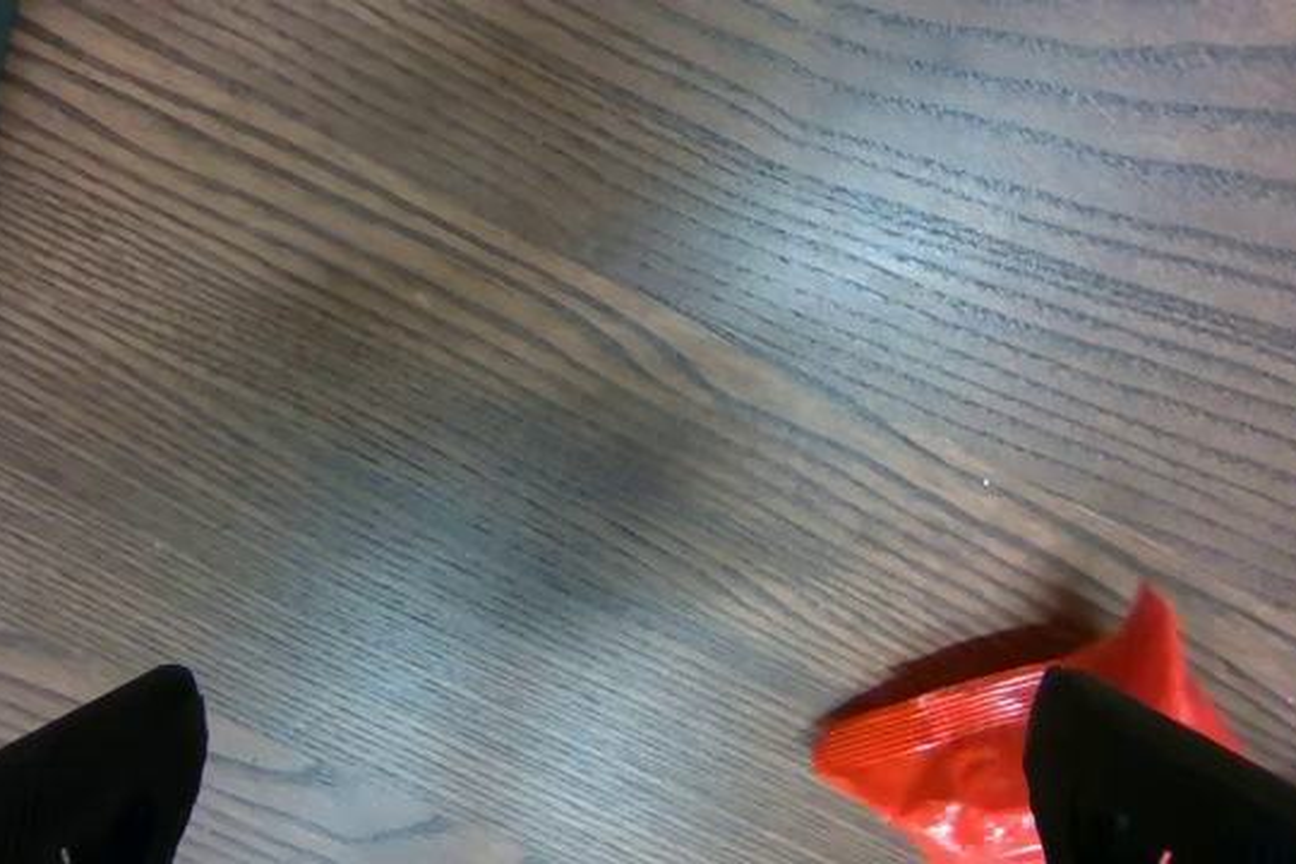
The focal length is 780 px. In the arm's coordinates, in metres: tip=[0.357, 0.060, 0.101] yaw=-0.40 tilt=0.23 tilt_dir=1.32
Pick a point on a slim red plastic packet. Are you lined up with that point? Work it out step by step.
Slim red plastic packet: pixel (922, 757)
Spot straight below the gripper: (614, 469)
Offset right in the image ≈ 0.087 m
Offset up in the image ≈ -0.082 m
Image right, in the arm's axes = (cos(yaw), sin(yaw)) = (cos(-0.40), sin(-0.40)) = (0.921, -0.389)
Image up, in the arm's axes = (-sin(yaw), cos(yaw)) = (0.389, 0.921)
Move = offset right × image right + offset up × image up = 0.087 × (0.921, -0.389) + (-0.082) × (0.389, 0.921) = (0.048, -0.109) m
Target = tip + move = (0.357, 0.060) + (0.048, -0.109) = (0.405, -0.049) m
Distance to move = √(0.048² + (-0.109)²) = 0.119 m
Lined up (within 0.02 m)? 0.119 ≥ 0.02, so no
